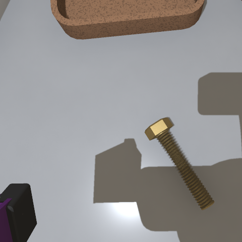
Input: How far should the hand move laterally to line up with the bolt seen at 185,170, in cm?
Output: right by 3.3
Input: What's the approach-axis offset to the bolt seen at 185,170 from the fingertips, in cm? Leave out the unit.
Output: 15.8
